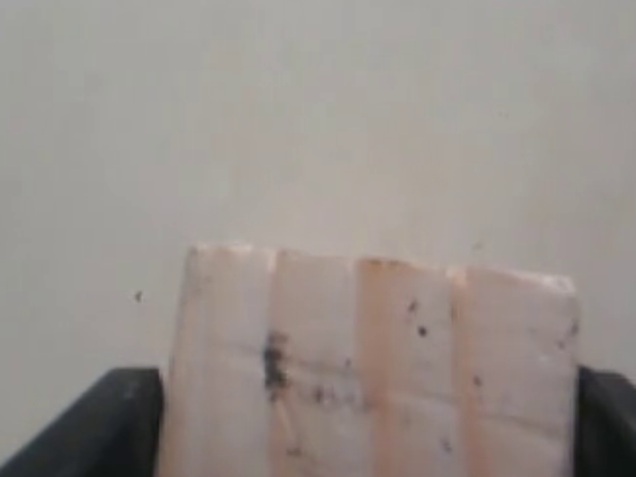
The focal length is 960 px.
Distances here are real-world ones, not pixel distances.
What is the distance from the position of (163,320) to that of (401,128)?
0.115 meters

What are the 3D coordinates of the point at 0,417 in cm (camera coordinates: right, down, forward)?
(-11.0, 6.2, 35.0)

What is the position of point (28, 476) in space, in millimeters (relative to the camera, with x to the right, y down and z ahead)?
(-26, 21, 91)

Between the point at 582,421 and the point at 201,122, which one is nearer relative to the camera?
the point at 582,421

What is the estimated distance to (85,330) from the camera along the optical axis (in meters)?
0.355

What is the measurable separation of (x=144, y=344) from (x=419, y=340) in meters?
0.257

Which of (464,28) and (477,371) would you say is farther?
(464,28)

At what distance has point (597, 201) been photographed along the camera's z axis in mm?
367

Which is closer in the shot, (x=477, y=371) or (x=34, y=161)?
(x=477, y=371)

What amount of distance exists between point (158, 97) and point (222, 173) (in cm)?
3.9

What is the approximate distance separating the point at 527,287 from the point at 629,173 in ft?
0.908

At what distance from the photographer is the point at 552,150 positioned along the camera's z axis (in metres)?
0.370

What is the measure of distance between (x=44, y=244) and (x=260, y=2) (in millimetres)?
123

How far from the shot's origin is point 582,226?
14.38 inches

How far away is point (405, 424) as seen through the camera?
0.106 meters

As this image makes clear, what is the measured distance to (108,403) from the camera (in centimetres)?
10.6

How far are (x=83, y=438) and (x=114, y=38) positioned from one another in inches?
11.75

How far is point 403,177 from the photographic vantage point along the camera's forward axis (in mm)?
367

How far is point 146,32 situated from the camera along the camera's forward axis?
0.375m

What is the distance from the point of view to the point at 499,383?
10.9cm

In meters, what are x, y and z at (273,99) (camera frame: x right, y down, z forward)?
(-0.017, -0.054, 0.372)
